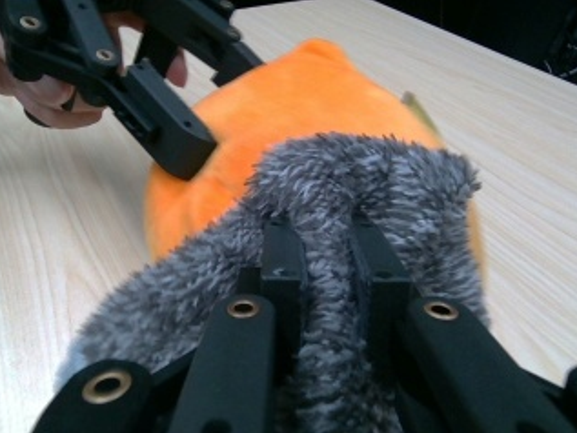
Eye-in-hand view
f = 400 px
* **depth to the orange toy seen at (303, 108):** 0.132 meters.
* **the grey cloth seen at (330, 235) z-depth:** 0.090 meters.
* **the point at (526, 310)/the point at (208, 361) closer to camera:** The point at (208, 361).
